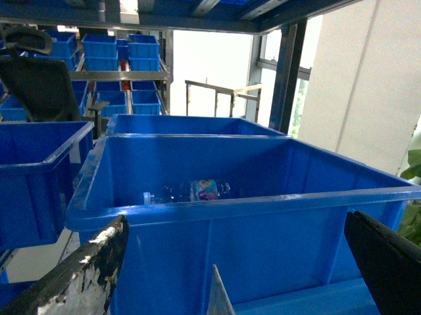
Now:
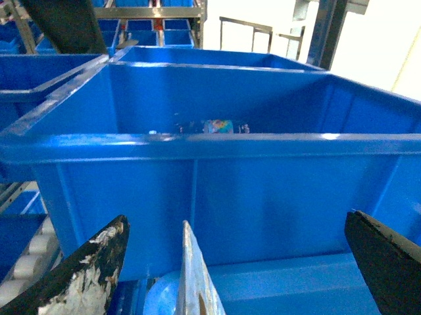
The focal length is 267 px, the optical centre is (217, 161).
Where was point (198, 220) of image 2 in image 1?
[210, 267]
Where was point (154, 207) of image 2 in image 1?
[178, 259]
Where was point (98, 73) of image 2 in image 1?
[104, 147]
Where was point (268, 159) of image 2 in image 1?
[260, 216]
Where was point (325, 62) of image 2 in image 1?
[284, 126]
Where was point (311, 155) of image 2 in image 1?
[289, 211]
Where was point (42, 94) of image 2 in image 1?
[51, 165]
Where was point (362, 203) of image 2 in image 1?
[328, 244]
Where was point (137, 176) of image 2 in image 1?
[168, 236]
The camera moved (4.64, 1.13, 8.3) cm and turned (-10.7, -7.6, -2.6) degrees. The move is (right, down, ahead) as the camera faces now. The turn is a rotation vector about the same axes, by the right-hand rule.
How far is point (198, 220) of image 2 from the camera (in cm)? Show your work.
Match in image 1: (210, 267)
Lens distortion: small
With the camera's turn undone = (210, 267) rotated by (10.7, 7.6, 2.6) degrees = (242, 213)
Disparity in x = 242 - 198 = 44 px
Pixels from centre = 242 - 217 = 25 px
Depth = (focal length · move right - pixels from centre · move ahead) / disparity = (267 · 4.64 - 25 · 8.3) / 44 = (1238.88 - 207.5) / 44 = 1031.38 / 44 = 23.4 cm
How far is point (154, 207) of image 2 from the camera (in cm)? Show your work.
Match in image 1: (178, 259)
Lens distortion: small
With the camera's turn undone = (178, 259) rotated by (10.7, 7.6, 2.6) degrees = (212, 204)
Disparity in x = 212 - 154 = 58 px
Pixels from centre = 212 - 217 = -5 px
Depth = (focal length · move right - pixels from centre · move ahead) / disparity = (267 · 4.64 - (-5) · 8.3) / 58 = (1238.88 - (-41.5)) / 58 = 1280.38 / 58 = 22.1 cm
